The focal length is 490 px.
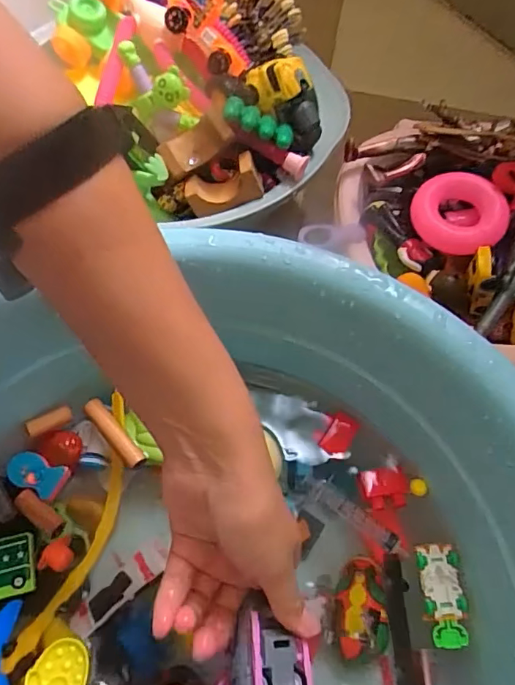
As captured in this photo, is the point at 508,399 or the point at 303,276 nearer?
the point at 508,399

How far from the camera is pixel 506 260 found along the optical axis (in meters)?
0.396

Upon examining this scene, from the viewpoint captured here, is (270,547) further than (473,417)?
No

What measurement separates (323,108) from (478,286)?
23.8 cm

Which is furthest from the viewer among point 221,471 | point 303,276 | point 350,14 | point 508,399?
point 350,14

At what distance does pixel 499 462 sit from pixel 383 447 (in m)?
0.088

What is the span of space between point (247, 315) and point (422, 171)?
0.238 metres

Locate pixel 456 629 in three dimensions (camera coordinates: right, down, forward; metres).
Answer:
(0.126, 0.181, 0.310)

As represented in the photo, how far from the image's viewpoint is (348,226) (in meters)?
0.433

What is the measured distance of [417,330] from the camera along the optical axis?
30.2 cm

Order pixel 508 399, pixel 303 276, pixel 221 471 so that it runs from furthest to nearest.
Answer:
pixel 303 276 > pixel 508 399 > pixel 221 471

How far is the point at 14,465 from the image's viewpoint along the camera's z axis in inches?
13.27

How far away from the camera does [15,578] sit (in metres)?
0.305

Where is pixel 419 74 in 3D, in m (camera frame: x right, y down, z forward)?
(0.247, -0.410, 0.756)

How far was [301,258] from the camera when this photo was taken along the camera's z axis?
316 mm

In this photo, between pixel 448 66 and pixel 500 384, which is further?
pixel 448 66

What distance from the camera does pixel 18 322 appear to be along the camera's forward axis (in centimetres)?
30.7

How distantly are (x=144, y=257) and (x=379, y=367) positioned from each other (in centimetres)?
18.5

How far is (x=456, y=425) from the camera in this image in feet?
1.013

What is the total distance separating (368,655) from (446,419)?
0.561 feet

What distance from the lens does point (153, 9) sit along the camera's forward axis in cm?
42.5

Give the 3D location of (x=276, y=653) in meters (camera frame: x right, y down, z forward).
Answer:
(0.010, 0.166, 0.260)

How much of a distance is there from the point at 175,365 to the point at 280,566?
116mm
